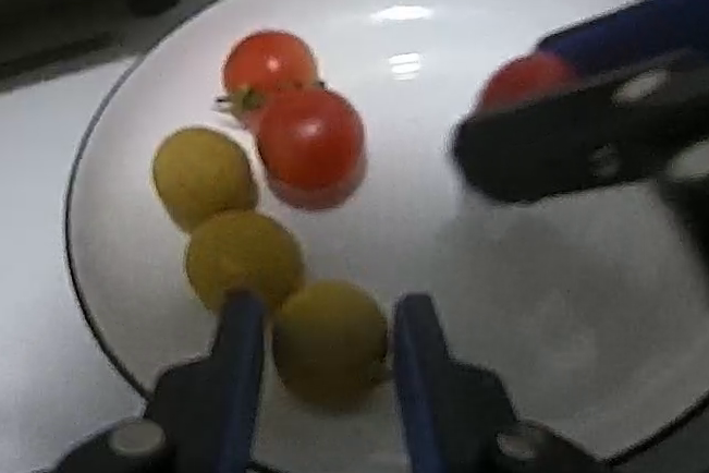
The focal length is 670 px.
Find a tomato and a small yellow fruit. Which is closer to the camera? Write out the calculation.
Tomato: pixel (312, 135), depth: about 16.1 cm
Small yellow fruit: pixel (239, 249), depth: about 13.9 cm
Comparison: 13.9 < 16.1
Closer to the camera: small yellow fruit
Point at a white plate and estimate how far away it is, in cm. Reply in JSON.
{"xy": [584, 302], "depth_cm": 14.0}
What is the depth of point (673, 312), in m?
0.128
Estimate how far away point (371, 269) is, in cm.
15.6
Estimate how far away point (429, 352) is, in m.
0.101
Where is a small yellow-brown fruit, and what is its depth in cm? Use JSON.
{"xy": [329, 331], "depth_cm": 11.8}
